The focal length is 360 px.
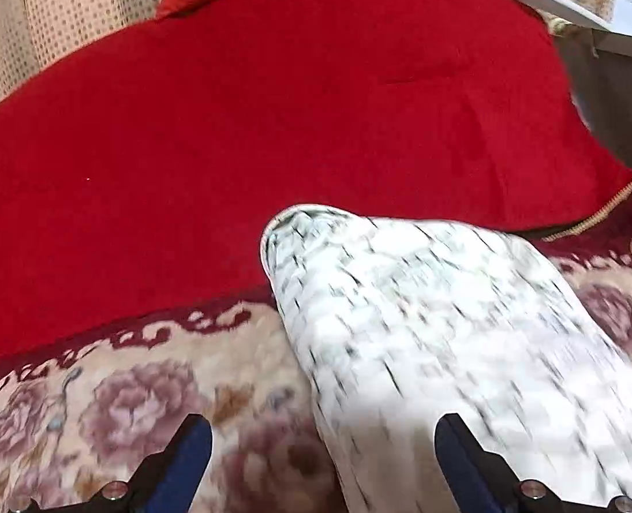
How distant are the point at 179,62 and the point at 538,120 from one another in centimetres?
61.1

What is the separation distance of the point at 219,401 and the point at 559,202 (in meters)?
0.584

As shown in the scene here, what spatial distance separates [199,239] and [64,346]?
0.265 meters

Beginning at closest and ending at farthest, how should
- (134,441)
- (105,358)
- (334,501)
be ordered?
1. (334,501)
2. (134,441)
3. (105,358)

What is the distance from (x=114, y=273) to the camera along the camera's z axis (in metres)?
0.464

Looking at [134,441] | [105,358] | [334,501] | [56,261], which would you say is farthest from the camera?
[56,261]

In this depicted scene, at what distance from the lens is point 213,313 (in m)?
0.410

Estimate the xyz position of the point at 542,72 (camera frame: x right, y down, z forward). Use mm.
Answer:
(428, -387, 522)

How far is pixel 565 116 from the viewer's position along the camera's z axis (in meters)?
0.525

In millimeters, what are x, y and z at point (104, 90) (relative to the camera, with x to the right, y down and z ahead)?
(-362, -310, 493)

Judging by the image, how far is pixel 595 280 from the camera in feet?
1.203

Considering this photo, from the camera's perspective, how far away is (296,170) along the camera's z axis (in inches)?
19.48

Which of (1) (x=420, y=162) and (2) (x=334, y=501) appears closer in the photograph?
(2) (x=334, y=501)

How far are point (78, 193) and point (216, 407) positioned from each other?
43.5 centimetres

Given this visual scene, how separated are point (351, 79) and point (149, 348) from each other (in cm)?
47.2

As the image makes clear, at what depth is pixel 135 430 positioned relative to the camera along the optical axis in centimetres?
27.4

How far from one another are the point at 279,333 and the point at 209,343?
8.1 cm

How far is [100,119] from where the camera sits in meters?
0.492

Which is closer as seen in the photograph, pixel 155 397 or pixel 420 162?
pixel 155 397

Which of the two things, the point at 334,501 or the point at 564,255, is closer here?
the point at 334,501

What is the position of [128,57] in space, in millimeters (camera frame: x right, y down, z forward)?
(-325, -373, 496)

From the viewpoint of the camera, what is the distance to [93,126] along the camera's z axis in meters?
0.491

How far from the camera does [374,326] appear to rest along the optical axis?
8.61 inches
